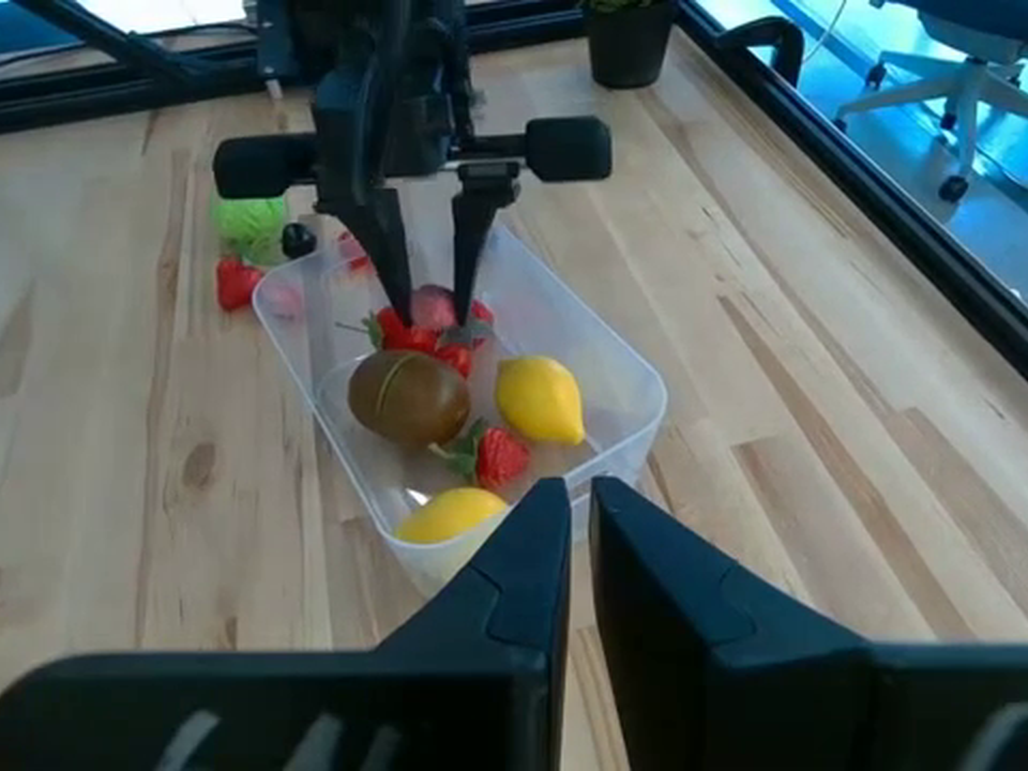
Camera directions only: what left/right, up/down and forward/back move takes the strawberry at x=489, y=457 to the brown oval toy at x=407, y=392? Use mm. 42 millimeters left; 31 millimeters up; 16 millimeters forward
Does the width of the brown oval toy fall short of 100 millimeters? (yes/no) yes
